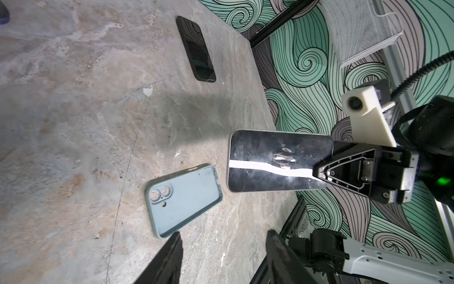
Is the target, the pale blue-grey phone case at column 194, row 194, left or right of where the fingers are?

Left

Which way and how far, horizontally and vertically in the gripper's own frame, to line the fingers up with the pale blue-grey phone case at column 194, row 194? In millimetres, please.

50 mm left / 118 mm down

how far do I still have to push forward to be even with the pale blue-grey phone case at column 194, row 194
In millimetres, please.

About 164 mm

